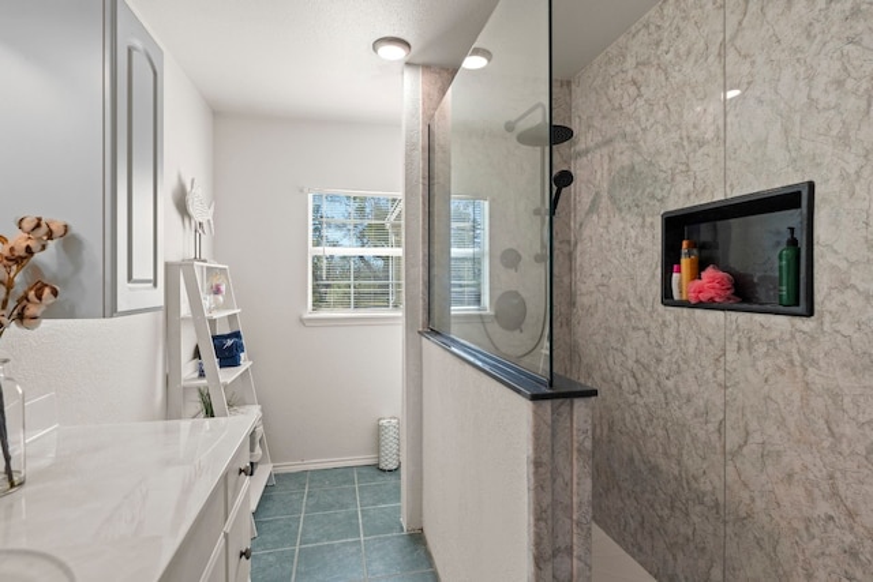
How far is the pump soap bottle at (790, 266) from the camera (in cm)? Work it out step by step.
Endpoints: (789, 227), (788, 306)
Physical size ≈ 24.0 cm
Size in the image = sqrt((789 - 788)^2 + (306 - 227)^2) = 79 px
Focal length ≈ 450 px
Depth = focal length * physical size / size in the image = 450 * 24.0 / 79 = 136.7 cm
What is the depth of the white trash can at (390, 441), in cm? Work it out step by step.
Endpoints: (388, 417), (389, 471)
Physical size ≈ 37.8 cm
Size in the image = sqrt((389 - 388)^2 + (471 - 417)^2) = 54 px
Depth = focal length * physical size / size in the image = 450 * 37.8 / 54 = 315.0 cm
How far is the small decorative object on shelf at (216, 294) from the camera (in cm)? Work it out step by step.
Endpoints: (217, 273), (217, 310)
Physical size ≈ 23.1 cm
Size in the image = 310 - 273 = 37 px
Depth = focal length * physical size / size in the image = 450 * 23.1 / 37 = 280.9 cm
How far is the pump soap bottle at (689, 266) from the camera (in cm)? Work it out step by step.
Endpoints: (686, 239), (687, 300)
Physical size ≈ 24.6 cm
Size in the image = sqrt((687 - 686)^2 + (300 - 239)^2) = 61 px
Depth = focal length * physical size / size in the image = 450 * 24.6 / 61 = 181.5 cm
